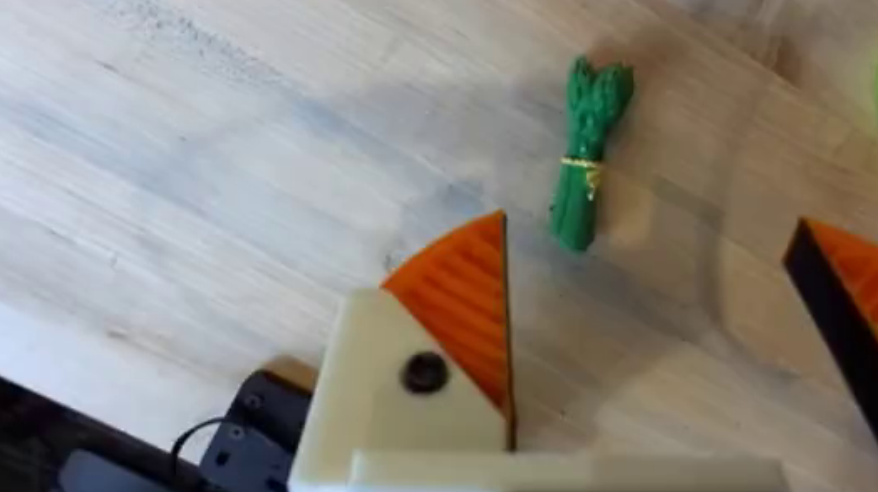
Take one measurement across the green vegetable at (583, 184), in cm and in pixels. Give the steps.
Physical span ≈ 10.0 cm
Edge pixels: (572, 249), (603, 68)
Span in the image = √((603 - 572)² + (249 - 68)²) = 184 px
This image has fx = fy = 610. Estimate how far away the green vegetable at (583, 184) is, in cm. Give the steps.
Distance = focal length · physical span / span in the image = 610 · 10.0 / 184 = 33.2 cm
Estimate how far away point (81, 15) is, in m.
0.32
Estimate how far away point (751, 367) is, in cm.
36.5
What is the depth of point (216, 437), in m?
0.34
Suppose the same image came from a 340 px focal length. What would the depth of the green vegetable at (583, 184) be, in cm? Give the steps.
Distance = focal length · physical span / span in the image = 340 · 10.0 / 184 = 18.5 cm
